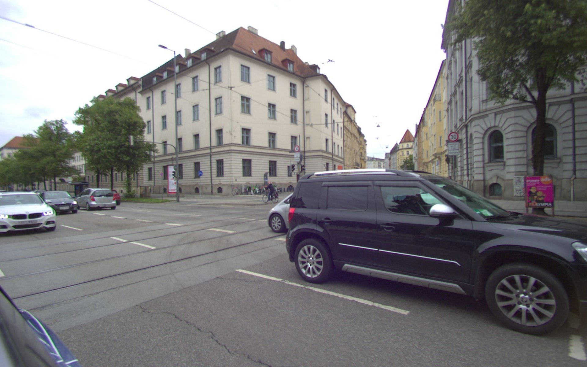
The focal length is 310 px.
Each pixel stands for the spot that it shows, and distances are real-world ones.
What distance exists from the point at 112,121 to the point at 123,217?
85.6ft

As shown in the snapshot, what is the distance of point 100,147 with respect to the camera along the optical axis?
35447mm

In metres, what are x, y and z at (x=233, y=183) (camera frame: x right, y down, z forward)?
(-7.11, 0.14, 39.21)

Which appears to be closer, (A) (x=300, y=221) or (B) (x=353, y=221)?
(B) (x=353, y=221)

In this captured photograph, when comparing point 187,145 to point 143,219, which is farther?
point 187,145

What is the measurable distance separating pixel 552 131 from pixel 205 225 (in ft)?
89.0

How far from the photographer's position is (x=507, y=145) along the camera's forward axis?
20511 millimetres

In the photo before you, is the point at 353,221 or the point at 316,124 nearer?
the point at 353,221

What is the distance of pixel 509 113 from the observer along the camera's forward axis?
793 inches

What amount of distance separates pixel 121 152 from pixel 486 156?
37.8 meters

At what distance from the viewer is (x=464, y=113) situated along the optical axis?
25702 mm

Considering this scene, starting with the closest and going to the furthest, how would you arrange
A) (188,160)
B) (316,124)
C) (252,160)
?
(252,160) → (188,160) → (316,124)

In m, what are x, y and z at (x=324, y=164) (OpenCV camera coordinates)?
(5.94, -2.86, 50.63)

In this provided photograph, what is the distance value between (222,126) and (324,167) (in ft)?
61.1

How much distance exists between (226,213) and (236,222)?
6.60m

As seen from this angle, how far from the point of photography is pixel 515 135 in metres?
19.9

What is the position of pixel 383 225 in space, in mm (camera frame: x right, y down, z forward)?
(1171, 523, 3788)

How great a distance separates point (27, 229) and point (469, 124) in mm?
27977

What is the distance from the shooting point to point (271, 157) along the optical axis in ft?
146

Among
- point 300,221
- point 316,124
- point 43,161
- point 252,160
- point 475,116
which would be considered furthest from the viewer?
point 43,161

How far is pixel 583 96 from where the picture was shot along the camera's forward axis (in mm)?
17499

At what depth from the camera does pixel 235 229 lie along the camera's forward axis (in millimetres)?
11111

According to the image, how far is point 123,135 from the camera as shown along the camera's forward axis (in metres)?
36.7
